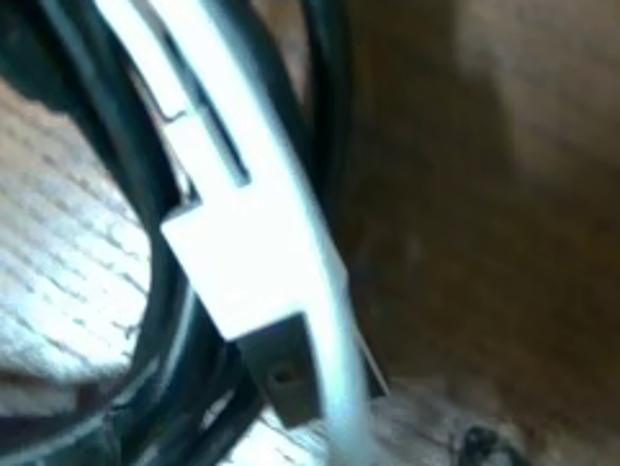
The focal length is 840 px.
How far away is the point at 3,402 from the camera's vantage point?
0.130m

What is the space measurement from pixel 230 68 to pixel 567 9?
0.052 meters

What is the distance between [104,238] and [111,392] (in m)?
0.023

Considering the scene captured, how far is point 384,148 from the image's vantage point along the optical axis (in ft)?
0.367

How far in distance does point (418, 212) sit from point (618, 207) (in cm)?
2.5

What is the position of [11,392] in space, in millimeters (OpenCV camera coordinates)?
(-47, 25, 130)

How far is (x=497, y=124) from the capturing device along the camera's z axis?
108 millimetres

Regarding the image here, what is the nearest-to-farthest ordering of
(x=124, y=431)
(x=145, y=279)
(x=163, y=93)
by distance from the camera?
(x=163, y=93) < (x=124, y=431) < (x=145, y=279)

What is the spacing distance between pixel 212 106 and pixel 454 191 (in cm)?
4.6

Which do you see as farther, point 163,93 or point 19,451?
point 19,451

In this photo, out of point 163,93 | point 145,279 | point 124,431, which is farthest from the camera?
point 145,279

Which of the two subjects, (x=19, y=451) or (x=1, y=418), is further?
(x=1, y=418)

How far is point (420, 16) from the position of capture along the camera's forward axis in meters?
0.109

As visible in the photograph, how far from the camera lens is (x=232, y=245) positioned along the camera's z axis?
7.8 cm

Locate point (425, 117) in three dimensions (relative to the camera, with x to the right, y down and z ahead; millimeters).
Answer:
(15, -15, 110)

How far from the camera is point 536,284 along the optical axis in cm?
11.0

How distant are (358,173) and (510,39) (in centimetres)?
2.6

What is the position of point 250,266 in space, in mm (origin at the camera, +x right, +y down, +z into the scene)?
(-6, 3, 79)

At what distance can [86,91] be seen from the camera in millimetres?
78

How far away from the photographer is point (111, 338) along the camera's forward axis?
0.409 feet

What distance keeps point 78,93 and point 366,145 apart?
0.045 m

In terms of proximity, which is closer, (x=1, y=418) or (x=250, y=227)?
(x=250, y=227)

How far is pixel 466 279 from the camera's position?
0.111 m
